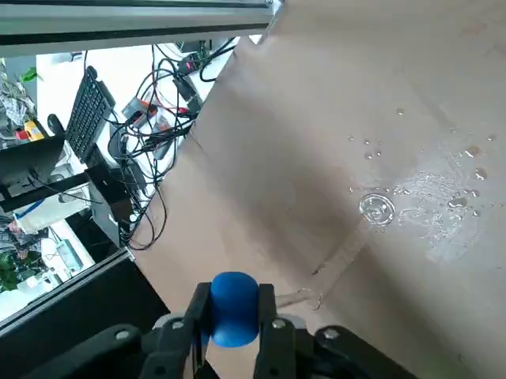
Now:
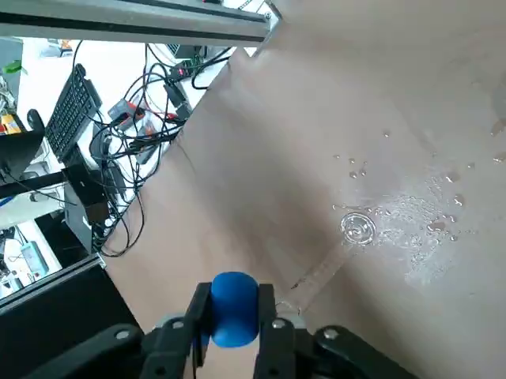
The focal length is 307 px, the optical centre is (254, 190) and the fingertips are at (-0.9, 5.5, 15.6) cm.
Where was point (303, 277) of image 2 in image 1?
[323, 262]
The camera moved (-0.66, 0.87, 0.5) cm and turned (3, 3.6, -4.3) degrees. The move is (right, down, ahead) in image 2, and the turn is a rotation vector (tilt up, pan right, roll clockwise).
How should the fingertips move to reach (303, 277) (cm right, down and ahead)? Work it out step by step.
Same point in image 1: (323, 262)
Lens distortion: small
Corrected for the turn = (323, 262) rotated by (-3, -3.6, 4.3) degrees = (298, 283)
Parallax in y = 283 - 277 = 6 px, too small to triangulate
Depth ≈ 38.8 cm
Right of the camera = (x - centre x) × depth / focal length = (303 - 254) × 38.8 / 307 = 6.2 cm
Down from the camera = (y - centre y) × depth / focal length = (277 - 190) × 38.8 / 307 = 11.0 cm
Offset = (right, down, depth) - fingertips = (6.2, 11.0, 38.8) - (-0.9, 5.5, 15.6) = (7.1, 5.5, 23.2) cm
Would closing now pinch that exact spot? no
